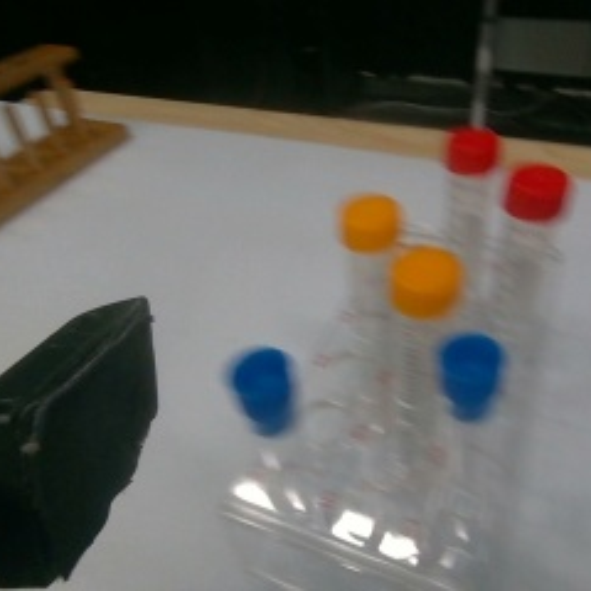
### In this image, is the blue cap seen at (471, 360) narrower than 0.92 inches?
yes

### What's the depth to the blue cap seen at (471, 360) in inches? A rough figure will do. Say it as you would aloud.
five inches

